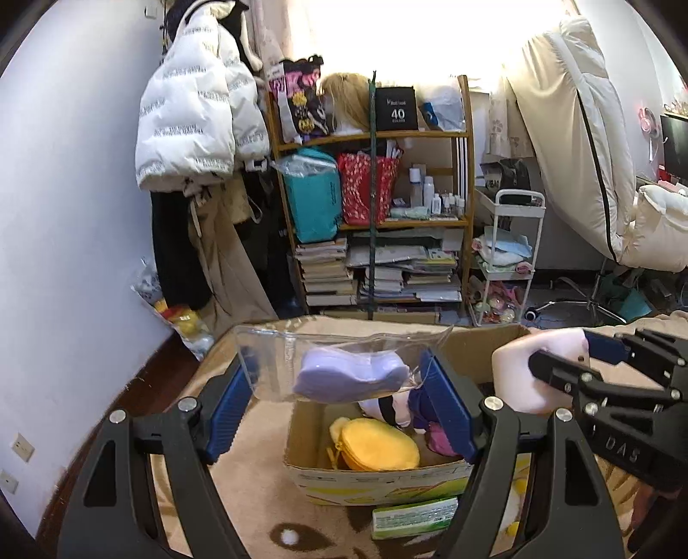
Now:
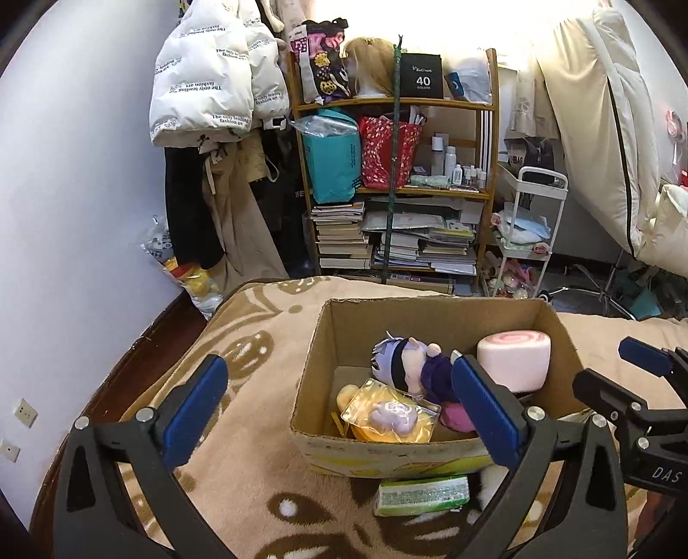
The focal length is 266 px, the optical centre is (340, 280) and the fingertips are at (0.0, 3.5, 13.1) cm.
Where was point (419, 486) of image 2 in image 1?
[411, 509]
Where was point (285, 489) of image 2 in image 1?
[285, 520]
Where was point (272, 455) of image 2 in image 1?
[270, 489]
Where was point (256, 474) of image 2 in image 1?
[256, 507]
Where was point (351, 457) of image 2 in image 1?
[342, 487]
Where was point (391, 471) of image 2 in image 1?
[383, 497]
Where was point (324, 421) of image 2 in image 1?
[317, 454]
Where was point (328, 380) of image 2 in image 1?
[319, 417]
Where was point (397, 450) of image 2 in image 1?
[383, 477]
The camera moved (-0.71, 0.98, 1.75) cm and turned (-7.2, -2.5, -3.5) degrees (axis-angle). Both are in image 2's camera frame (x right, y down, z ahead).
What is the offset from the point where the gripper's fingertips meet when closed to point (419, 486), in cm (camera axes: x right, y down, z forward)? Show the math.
In image 1: (411, 509)
Lens distortion: too large to triangulate
Depth ≈ 15.7 cm
Right of the camera ≈ 6.3 cm
Down from the camera ≈ 16.4 cm
From the fingertips = (right, down, depth) − fingertips = (6.3, 16.4, 15.7) − (0.0, 3.5, 13.1) = (6.3, 12.9, 2.6) cm
Between the fingers? no
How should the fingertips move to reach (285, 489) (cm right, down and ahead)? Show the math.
In image 1: (285, 520)
Lens distortion: too large to triangulate
Depth ≈ 19.5 cm
Right of the camera ≈ -5.4 cm
Down from the camera ≈ 20.4 cm
From the fingertips = (right, down, depth) − fingertips = (-5.4, 20.4, 19.5) − (0.0, 3.5, 13.1) = (-5.4, 16.9, 6.4) cm
Between the fingers? no
